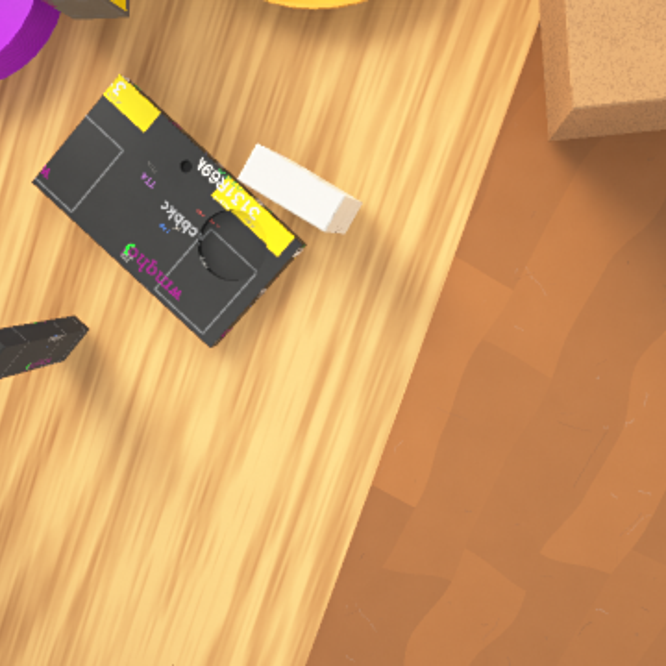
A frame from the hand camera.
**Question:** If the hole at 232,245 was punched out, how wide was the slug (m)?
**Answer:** 0.034

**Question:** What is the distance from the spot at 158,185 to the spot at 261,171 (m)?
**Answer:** 0.076

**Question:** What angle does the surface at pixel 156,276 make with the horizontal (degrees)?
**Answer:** 0

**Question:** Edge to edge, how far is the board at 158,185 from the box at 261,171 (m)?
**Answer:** 0.007

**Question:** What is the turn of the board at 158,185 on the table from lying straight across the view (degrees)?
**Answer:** 42

